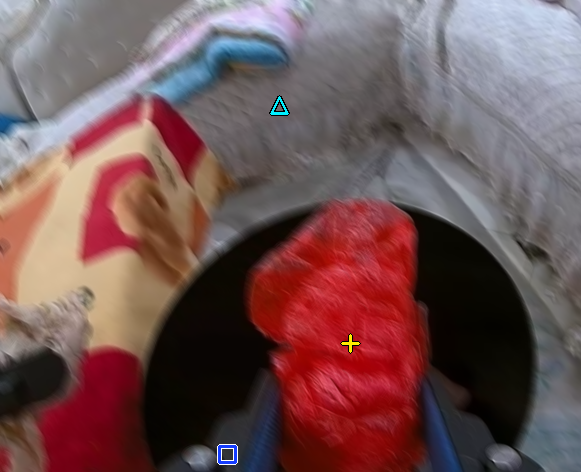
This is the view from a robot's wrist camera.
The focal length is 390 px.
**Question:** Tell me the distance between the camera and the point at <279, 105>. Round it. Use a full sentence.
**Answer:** The distance from the camera to the point at <279, 105> comes out to 101 centimeters.

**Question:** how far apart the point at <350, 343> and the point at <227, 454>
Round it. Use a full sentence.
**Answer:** distance from the point at <350, 343> to the point at <227, 454> is roughly 4 centimeters

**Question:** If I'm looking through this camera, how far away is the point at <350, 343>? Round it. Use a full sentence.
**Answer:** From the viewpoint of this photo, the point at <350, 343> is 10 centimeters away.

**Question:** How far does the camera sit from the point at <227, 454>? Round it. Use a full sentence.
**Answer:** Measured from the camera, the point at <227, 454> is 8 centimeters away.

